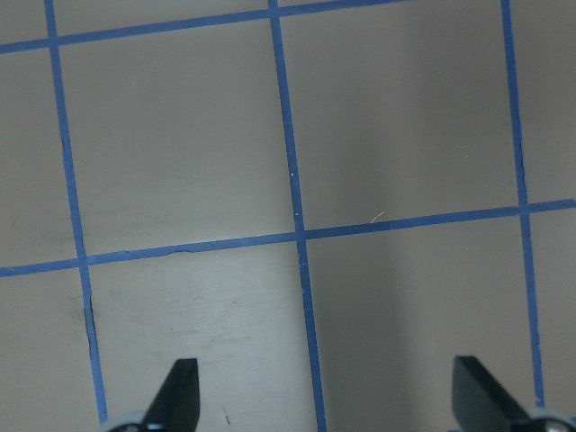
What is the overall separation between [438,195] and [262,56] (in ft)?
0.792

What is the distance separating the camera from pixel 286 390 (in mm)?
460

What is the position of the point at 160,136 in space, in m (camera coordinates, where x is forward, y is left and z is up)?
(0.452, 0.142, 0.086)

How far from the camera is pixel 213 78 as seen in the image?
448mm

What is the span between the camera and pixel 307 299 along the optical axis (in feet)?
1.495

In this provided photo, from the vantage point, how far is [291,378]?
1.508ft

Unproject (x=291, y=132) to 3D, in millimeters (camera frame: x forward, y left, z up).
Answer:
(449, 1, 89)

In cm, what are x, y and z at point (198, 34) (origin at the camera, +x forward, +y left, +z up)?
(44.6, 10.0, 19.4)

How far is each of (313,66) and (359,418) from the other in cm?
38.7

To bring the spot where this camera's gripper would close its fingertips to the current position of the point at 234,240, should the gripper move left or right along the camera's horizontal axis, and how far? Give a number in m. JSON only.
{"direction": "left", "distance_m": 0.075}

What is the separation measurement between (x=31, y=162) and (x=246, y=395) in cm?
34.8

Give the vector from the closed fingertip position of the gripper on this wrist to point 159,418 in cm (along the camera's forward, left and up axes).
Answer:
(-5.0, 4.7, 0.5)

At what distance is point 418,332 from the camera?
1.491ft

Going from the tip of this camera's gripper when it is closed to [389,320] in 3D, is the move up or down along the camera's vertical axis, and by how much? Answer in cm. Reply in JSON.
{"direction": "down", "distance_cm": 5.7}

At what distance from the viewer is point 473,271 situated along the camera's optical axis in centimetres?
45.0

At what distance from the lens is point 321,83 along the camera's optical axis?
17.55 inches

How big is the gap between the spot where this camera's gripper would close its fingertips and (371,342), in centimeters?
31.5

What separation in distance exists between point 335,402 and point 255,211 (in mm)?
229

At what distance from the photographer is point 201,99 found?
1.473 feet

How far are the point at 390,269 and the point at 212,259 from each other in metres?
0.194

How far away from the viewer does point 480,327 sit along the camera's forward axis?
1.484ft

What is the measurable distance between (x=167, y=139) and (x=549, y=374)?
0.488 meters
